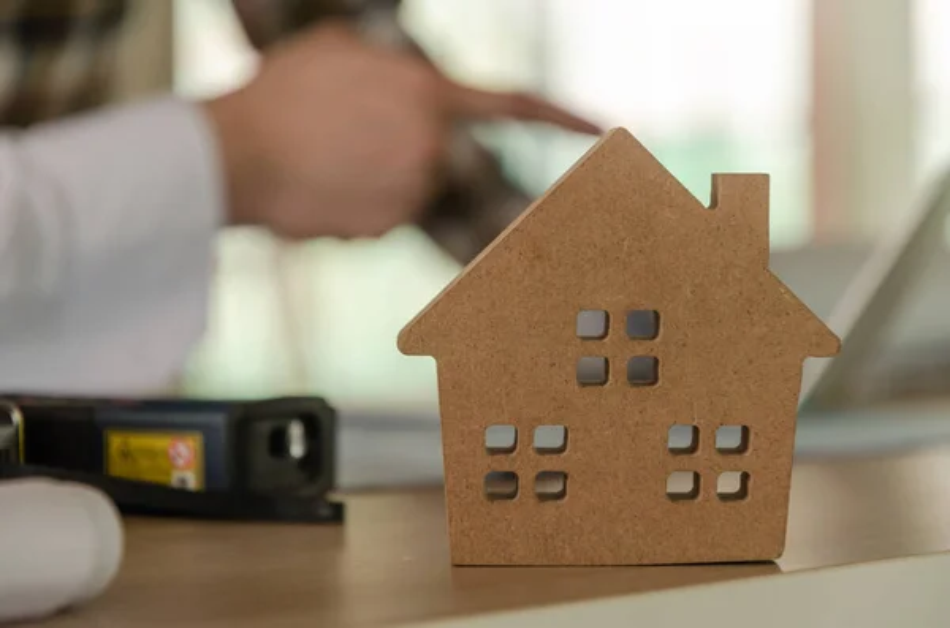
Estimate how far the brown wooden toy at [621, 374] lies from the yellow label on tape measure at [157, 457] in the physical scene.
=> 17.6 centimetres.
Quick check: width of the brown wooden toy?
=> 10.4 centimetres.
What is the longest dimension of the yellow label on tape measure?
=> 3.1 centimetres.
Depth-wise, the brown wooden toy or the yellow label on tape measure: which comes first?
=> The brown wooden toy.
